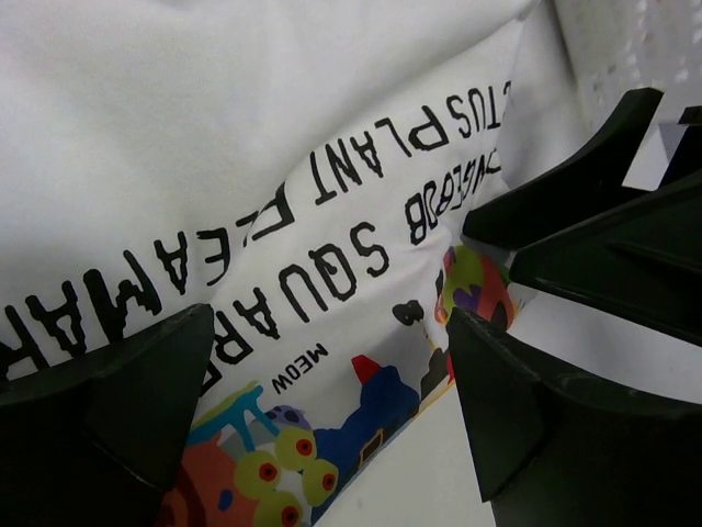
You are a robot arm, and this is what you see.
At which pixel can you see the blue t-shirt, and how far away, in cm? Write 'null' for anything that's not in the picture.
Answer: null
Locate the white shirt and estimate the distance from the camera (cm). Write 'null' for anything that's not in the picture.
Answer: x=199, y=99, 14cm
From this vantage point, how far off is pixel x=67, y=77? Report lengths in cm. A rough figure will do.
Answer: ~12cm.
